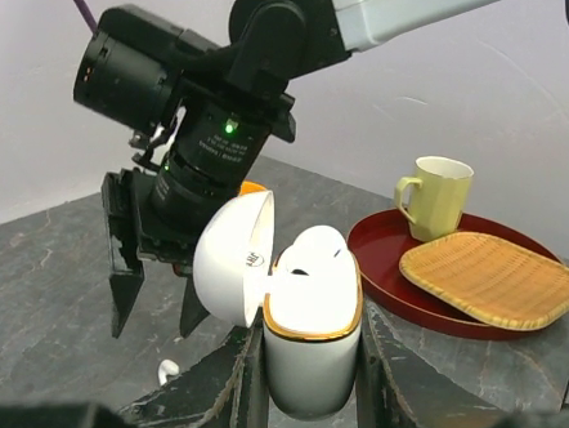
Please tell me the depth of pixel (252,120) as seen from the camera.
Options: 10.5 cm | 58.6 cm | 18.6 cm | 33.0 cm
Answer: 33.0 cm
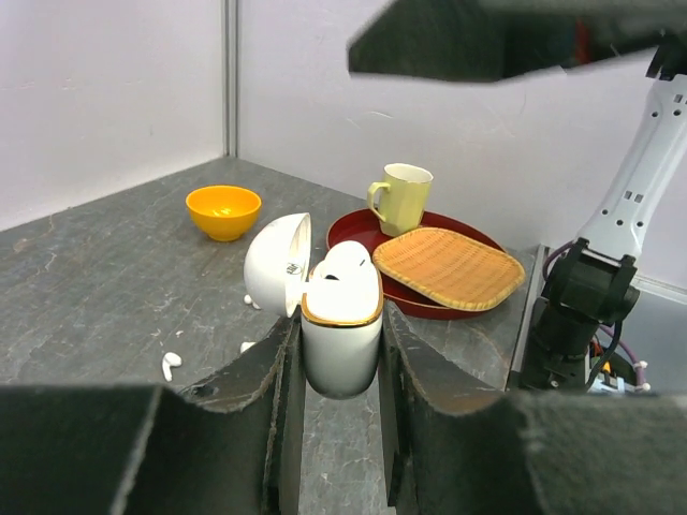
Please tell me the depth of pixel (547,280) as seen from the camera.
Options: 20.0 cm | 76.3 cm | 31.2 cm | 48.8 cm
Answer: 48.8 cm
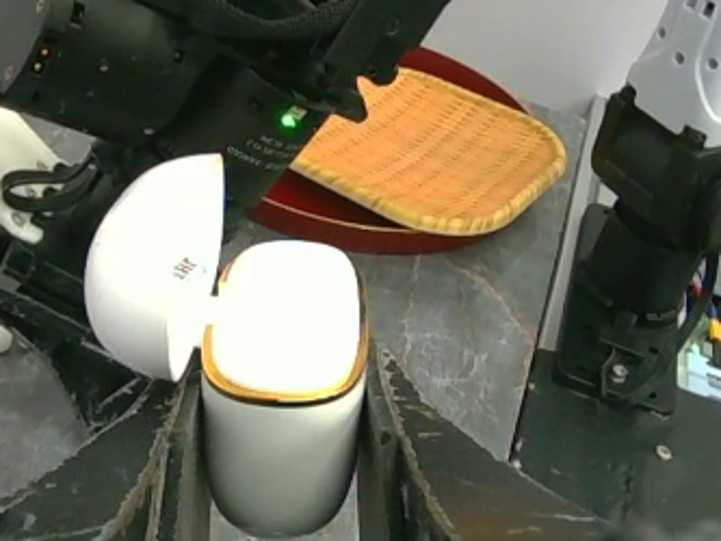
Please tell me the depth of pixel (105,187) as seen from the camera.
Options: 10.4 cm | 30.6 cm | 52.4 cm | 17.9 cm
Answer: 30.6 cm
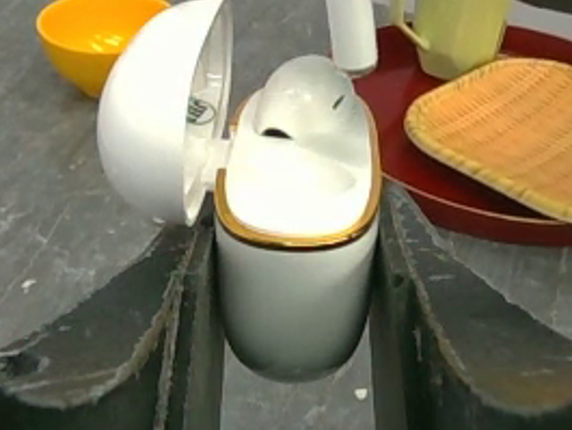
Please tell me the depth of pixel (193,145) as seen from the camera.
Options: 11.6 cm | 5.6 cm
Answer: 11.6 cm
